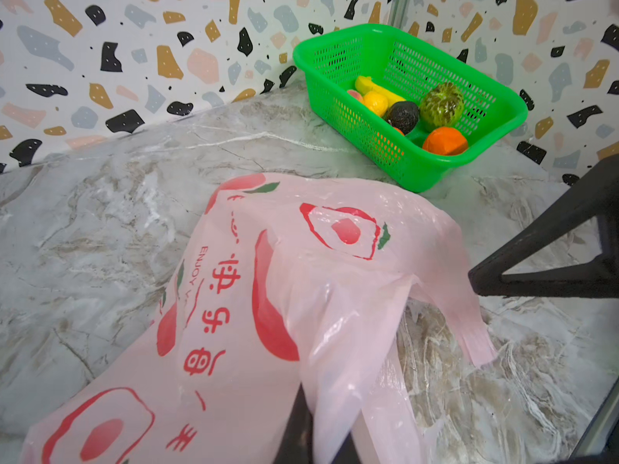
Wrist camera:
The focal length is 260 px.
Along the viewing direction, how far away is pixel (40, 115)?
Around 0.438m

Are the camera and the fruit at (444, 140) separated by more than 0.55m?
No

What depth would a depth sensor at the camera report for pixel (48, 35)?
Around 0.392m

